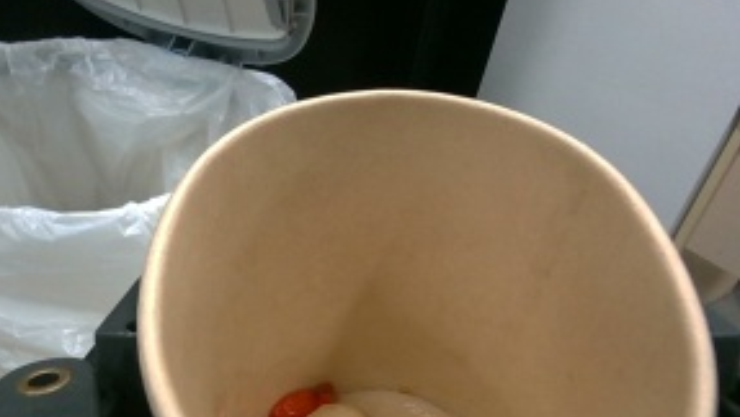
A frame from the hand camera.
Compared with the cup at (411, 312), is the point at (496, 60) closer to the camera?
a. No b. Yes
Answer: a. No
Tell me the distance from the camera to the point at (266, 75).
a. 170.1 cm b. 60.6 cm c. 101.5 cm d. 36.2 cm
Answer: d. 36.2 cm
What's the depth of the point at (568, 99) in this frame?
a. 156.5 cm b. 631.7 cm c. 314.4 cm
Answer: a. 156.5 cm
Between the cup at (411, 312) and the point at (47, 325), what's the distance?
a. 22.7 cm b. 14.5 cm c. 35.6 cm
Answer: b. 14.5 cm
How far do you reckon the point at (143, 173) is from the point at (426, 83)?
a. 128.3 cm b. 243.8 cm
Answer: a. 128.3 cm
